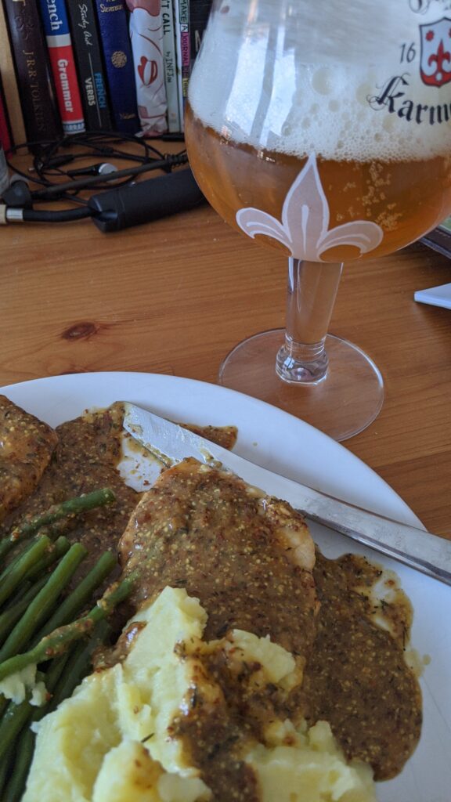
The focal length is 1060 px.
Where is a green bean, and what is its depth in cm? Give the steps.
Pixel: (79, 595)
Edge pixels: (0, 657), (114, 556)
Size in pixels = √((114 - 0)² + (657 - 556)²) = 152 px
True size ≈ 5.9 cm
Distance from the camera = focal length × true size / size in pixels = 1060 × 5.9 / 152 = 41.1 cm
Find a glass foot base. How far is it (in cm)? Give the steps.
Pixel: (312, 399)
Edge pixels: (225, 361), (380, 402)
Size in pixels = √((380 - 225)² + (402 - 361)²) = 160 px
True size ≈ 7.7 cm
Distance from the camera = focal length × true size / size in pixels = 1060 × 7.7 / 160 = 51.0 cm
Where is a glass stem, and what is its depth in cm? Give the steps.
Pixel: (308, 321)
Edge pixels: (298, 383), (316, 261)
Size in pixels = √((316 - 298)² + (383 - 261)²) = 123 px
True size ≈ 5.7 cm
Distance from the camera = focal length × true size / size in pixels = 1060 × 5.7 / 123 = 49.1 cm
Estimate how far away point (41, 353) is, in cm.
53.1
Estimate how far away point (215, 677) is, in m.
0.371
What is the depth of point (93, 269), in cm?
58.2
